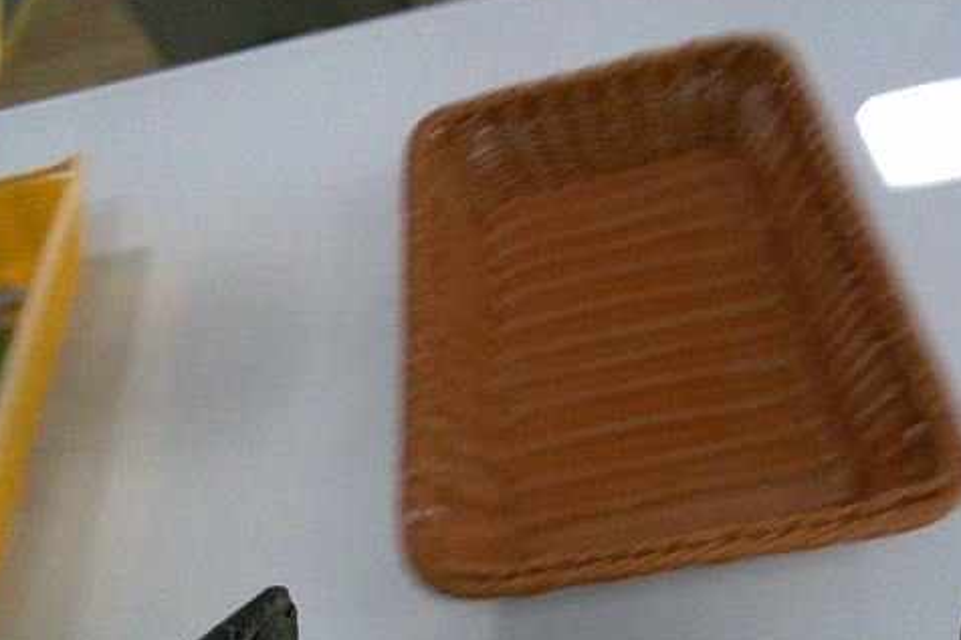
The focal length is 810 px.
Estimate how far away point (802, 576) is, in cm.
37.7
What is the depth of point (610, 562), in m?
0.347
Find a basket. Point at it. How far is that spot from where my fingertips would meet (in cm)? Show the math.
Where the fingertips would meet: at (626, 613), depth ≈ 10.0 cm
Basket: at (647, 326), depth ≈ 46.2 cm
Forward = object depth - fingertip depth = 46.2 - 10.0 = 36.2 cm
Right of the fingertips ≈ 4.0 cm
Down from the fingertips ≈ -8.4 cm
Straight-line distance = √(forward² + right² + down²) = √(36.2² + 4.0² + (-8.4)²) = 37.4 cm
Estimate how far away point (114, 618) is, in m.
0.448
